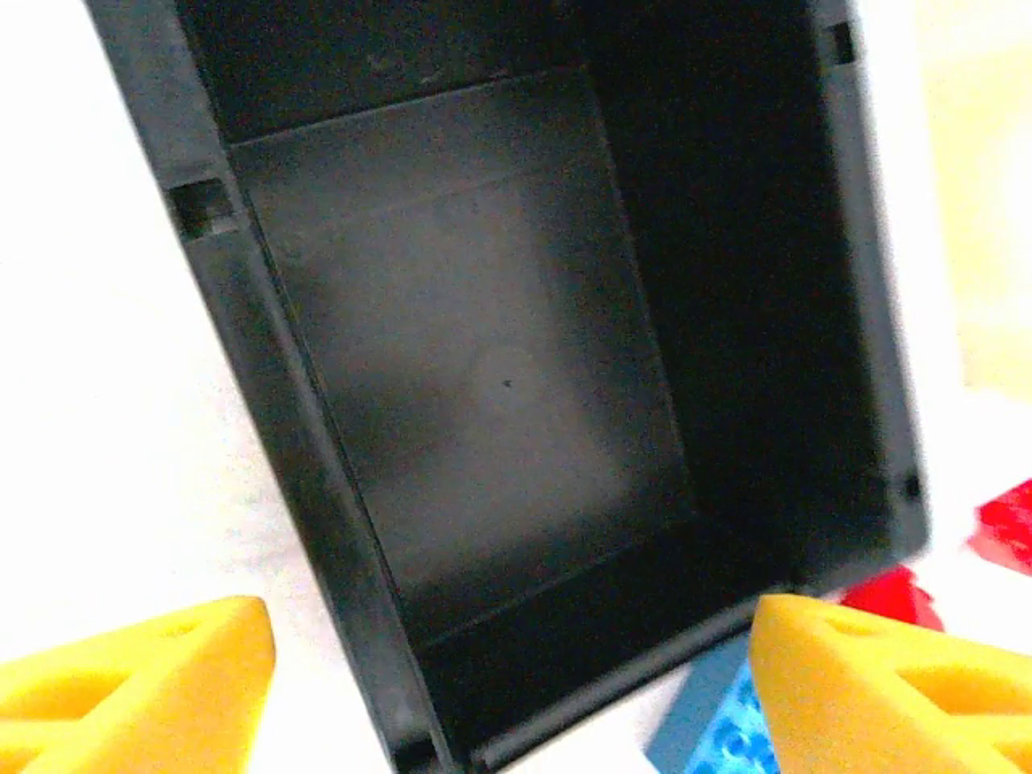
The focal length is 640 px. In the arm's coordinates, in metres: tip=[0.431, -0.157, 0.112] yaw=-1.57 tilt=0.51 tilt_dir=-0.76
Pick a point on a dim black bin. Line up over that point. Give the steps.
Dim black bin: at (470, 373)
Spot straight below the gripper: (396, 492)
Gap right in the image ≈ 0.021 m
Gap up in the image ≈ 0.031 m
Image right, in the arm's axes = (cos(yaw), sin(yaw)) = (cos(-1.57), sin(-1.57)) = (0.001, -1.000)
Image up, in the arm's axes = (-sin(yaw), cos(yaw)) = (1.000, 0.001)
Move = gap right · image right + gap up · image up = 0.021 · (0.001, -1.000) + 0.031 · (1.000, 0.001) = (0.031, -0.021) m
Target = tip + move = (0.431, -0.157) + (0.031, -0.021) = (0.462, -0.178) m
Distance to move = √(0.031² + (-0.021)²) = 0.037 m
Lined up to begin with (within 0.02 m)? 0.037 ≥ 0.02, so no
